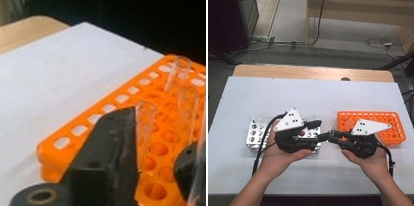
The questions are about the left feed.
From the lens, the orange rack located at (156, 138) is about 31.7 centimeters away.
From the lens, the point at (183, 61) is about 44.4 centimeters away.
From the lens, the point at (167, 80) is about 40.4 centimeters away.
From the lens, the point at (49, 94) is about 45.1 centimeters away.
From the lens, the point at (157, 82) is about 39.8 centimeters away.
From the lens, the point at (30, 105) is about 42.9 centimeters away.
